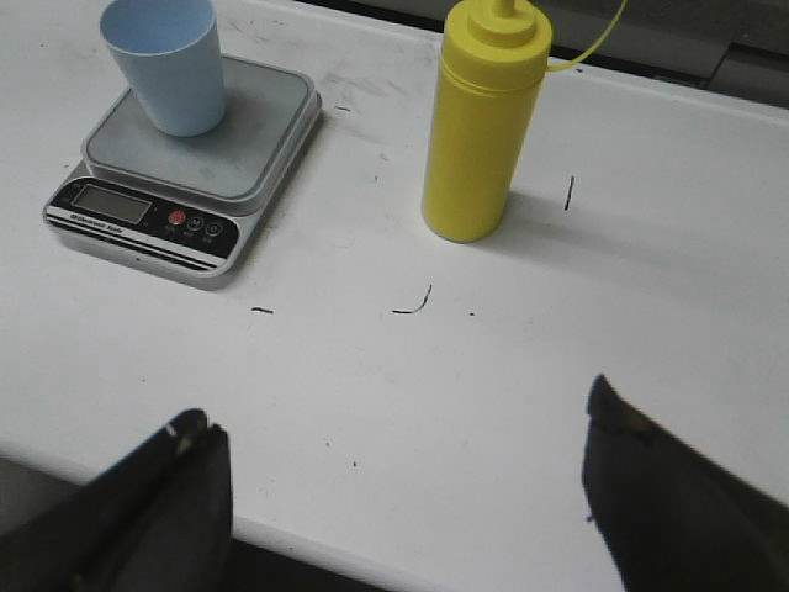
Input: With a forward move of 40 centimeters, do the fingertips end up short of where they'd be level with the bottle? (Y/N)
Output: N
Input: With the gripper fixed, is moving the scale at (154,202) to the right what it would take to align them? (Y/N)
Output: Y
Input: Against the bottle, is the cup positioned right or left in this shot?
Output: left
